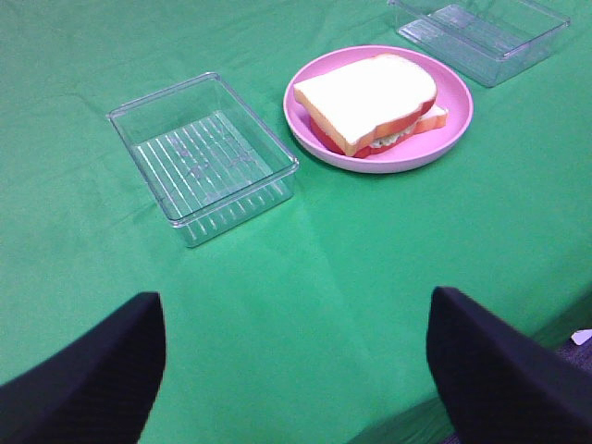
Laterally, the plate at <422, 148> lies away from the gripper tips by 6 in to the right.
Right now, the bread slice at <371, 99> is 16 in from the gripper tips.
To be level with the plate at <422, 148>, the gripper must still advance 15 in.
